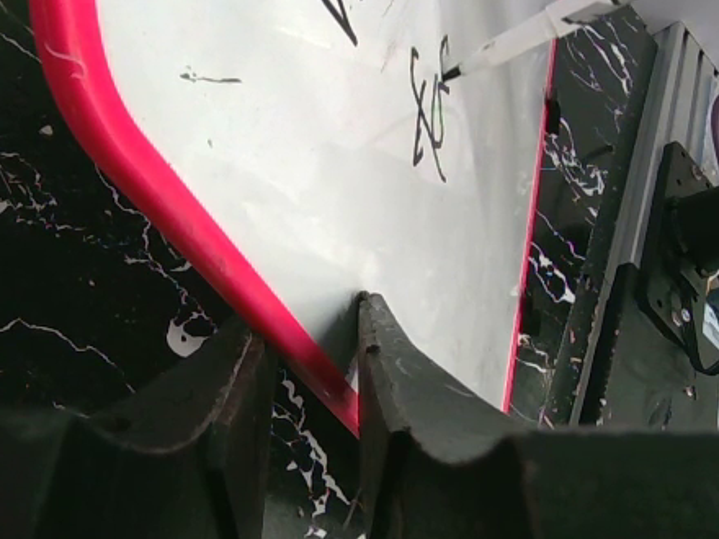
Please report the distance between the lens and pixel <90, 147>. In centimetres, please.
7.3 cm
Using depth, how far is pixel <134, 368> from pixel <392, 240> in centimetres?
12.6 cm
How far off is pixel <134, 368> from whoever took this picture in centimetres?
23.7 cm
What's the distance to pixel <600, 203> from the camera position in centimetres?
48.5 cm
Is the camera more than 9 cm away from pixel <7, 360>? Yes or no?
yes
